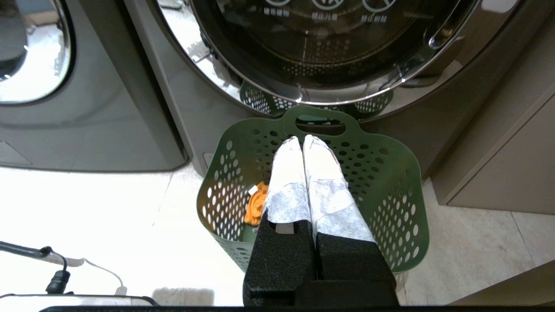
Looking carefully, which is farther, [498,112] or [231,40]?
[498,112]

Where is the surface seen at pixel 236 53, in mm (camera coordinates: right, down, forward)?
(-74, -179, 496)

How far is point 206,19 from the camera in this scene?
452mm

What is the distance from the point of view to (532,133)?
0.561 metres

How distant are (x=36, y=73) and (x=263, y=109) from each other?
474mm

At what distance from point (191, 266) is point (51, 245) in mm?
391

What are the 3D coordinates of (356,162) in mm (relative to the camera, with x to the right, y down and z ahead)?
(172, 13, 634)

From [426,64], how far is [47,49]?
2.277 feet

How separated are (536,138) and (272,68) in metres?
0.545

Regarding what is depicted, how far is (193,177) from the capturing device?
0.873 metres

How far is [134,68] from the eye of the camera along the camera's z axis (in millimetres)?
599

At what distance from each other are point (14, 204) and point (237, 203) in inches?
27.24

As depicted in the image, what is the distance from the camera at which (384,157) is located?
1.951ft

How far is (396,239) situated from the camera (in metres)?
0.558

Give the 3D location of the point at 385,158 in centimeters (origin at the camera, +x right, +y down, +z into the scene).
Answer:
(22.4, 0.5, 59.7)

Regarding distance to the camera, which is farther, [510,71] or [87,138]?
[87,138]

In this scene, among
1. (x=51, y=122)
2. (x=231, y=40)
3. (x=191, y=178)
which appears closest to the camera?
(x=231, y=40)

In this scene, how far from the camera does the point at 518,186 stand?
69.7cm

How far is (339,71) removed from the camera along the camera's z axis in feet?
1.674

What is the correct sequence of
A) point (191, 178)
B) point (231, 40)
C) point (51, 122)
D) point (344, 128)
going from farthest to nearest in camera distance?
1. point (191, 178)
2. point (51, 122)
3. point (344, 128)
4. point (231, 40)

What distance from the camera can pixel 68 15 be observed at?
1.621 feet

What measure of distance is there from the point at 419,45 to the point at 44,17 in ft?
2.111

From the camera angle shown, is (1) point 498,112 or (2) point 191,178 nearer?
(1) point 498,112
